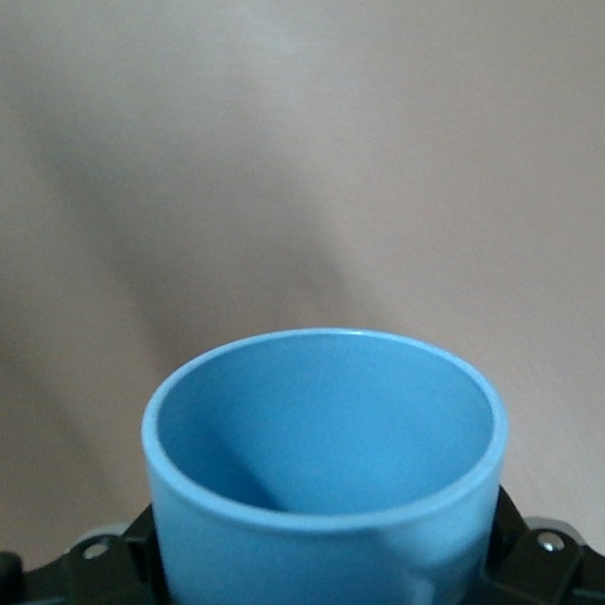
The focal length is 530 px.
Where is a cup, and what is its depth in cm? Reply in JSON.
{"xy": [324, 460], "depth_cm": 15.7}
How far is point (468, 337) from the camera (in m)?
0.266
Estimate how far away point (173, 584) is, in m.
0.103
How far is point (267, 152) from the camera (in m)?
0.280
